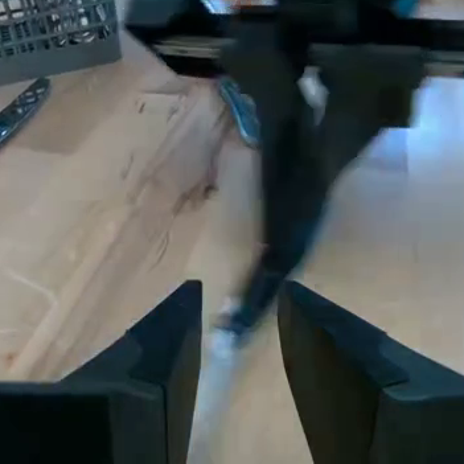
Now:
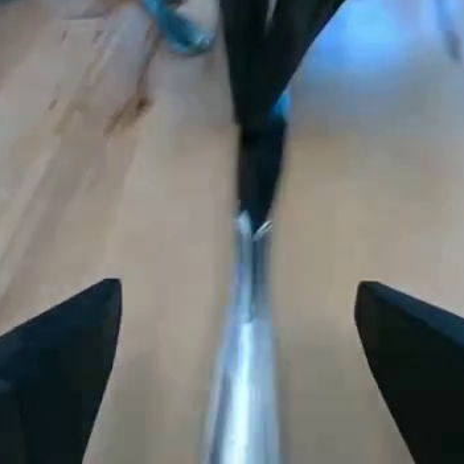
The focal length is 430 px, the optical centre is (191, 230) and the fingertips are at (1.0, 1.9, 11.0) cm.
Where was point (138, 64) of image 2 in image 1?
[208, 147]
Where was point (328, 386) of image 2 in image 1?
out of view
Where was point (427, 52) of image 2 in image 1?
out of view
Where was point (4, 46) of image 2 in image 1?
[86, 109]
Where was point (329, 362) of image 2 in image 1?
out of view
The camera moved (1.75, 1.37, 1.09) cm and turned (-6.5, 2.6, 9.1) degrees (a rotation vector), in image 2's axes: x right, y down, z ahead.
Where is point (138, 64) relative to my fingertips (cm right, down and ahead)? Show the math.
Same point in image 1: (208, 147)
Lens distortion: small
Without the rotation = (208, 147) rotated by (6.5, -2.6, -9.1) degrees = (171, 95)
Disparity in x = 171 - 138 = 33 px
Pixels from centre = 171 - 191 = -20 px
Depth = (focal length * move right - pixels from centre * move ahead) / disparity = (430 * 1.75 - (-20) * 1.09) / 33 = (752.5 - (-21.8)) / 33 = 774.3 / 33 = 23.5 cm
Right of the camera = (x - centre x) * depth / focal length = (138 - 191) * 23.5 / 430 = -2.9 cm
Down from the camera = (y - centre y) * depth / focal length = (64 - 230) * 23.5 / 430 = -9.1 cm
From the fingertips = (right, down, depth) - fingertips = (-2.9, -9.1, 23.5) - (1.0, 1.9, 11.0) = (-3.9, -11.0, 12.5) cm
Is that point where the fingertips would close? no
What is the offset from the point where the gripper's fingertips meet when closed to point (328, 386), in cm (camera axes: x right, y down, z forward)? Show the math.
Same point in image 1: out of view, so can't triangulate
Depth ~ 11.4 cm
Right of the camera = (x - centre x) * depth / focal length = (328 - 191) * 11.4 / 430 = 3.6 cm
Down from the camera = (y - centre y) * depth / focal length = (386 - 230) * 11.4 / 430 = 4.1 cm
From the fingertips = (right, down, depth) - fingertips = (3.6, 4.1, 11.4) - (1.0, 1.9, 11.0) = (2.6, 2.2, 0.4) cm
Is that point where the fingertips would close? no
